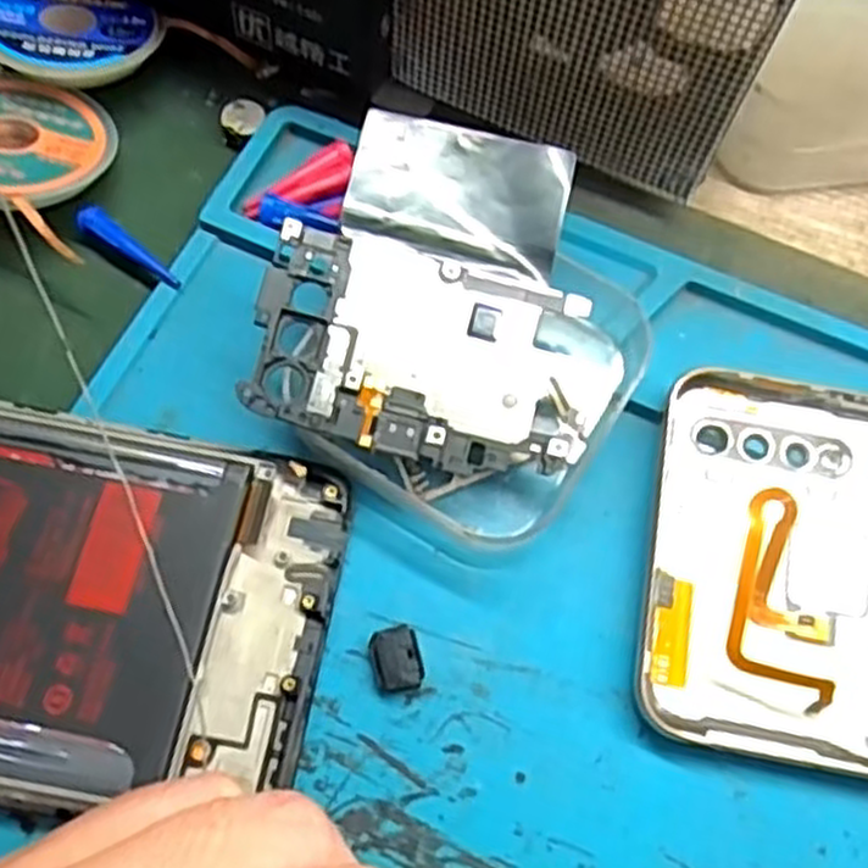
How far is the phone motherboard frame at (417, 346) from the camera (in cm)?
18.7
